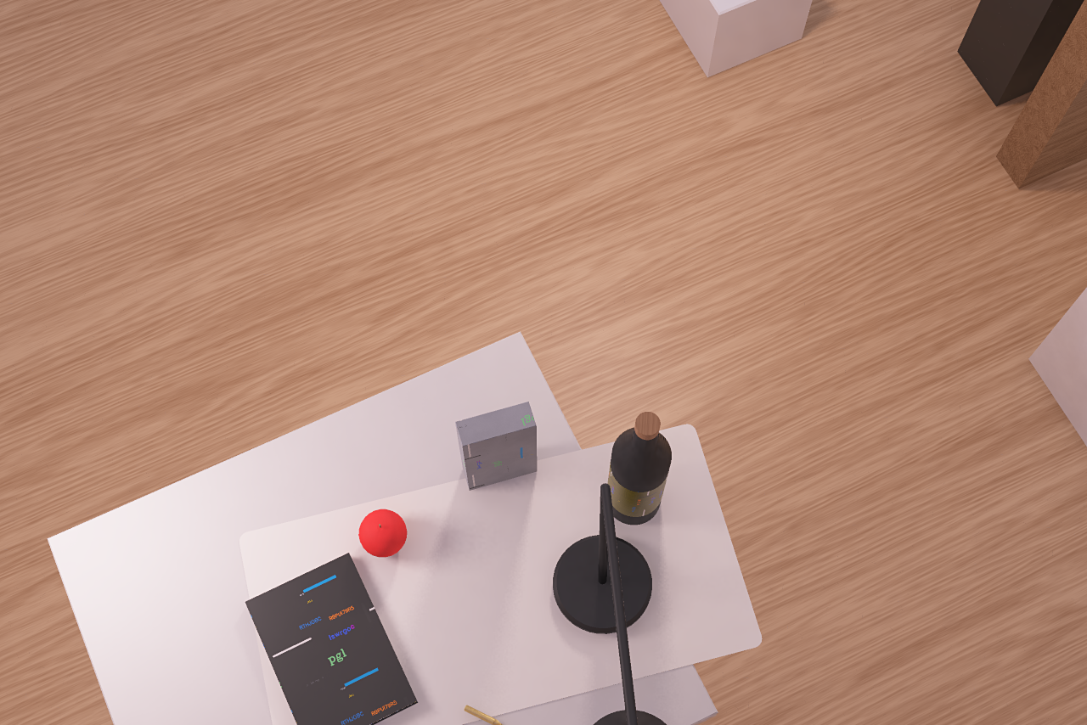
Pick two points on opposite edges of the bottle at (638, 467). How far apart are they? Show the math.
Actual size ≈ 7.2 cm
Edges: (611, 461), (667, 475)
Size in pixels = √((667 - 611)² + (475 - 461)²) = 58 px
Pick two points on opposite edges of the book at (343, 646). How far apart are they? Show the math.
Actual size ≈ 15.1 cm
Edges: (277, 677), (383, 628)
Size in pixels = √((383 - 277)² + (677 - 628)²) = 117 px
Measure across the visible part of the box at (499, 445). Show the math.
Actual size ≈ 10.1 cm
Edges: (461, 456), (536, 435)
Size in pixels = √((536 - 461)² + (456 - 435)²) = 78 px
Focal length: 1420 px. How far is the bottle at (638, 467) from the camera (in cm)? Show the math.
Distance = focal length · actual size / size in pixels = 1420 · 7.2 / 58 = 176.3 cm
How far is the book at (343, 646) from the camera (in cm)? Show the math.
Distance = focal length · actual size / size in pixels = 1420 · 15.1 / 117 = 183.3 cm
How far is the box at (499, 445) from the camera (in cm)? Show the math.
Distance = focal length · actual size / size in pixels = 1420 · 10.1 / 78 = 183.9 cm
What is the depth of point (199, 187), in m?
3.049
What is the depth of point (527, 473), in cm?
197.6
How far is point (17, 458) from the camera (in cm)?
281.4
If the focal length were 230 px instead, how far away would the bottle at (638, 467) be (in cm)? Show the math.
Distance = focal length · actual size / size in pixels = 230 · 7.2 / 58 = 28.6 cm
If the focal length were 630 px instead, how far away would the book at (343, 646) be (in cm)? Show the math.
Distance = focal length · actual size / size in pixels = 630 · 15.1 / 117 = 81.3 cm
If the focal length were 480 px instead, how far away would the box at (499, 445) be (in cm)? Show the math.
Distance = focal length · actual size / size in pixels = 480 · 10.1 / 78 = 62.2 cm
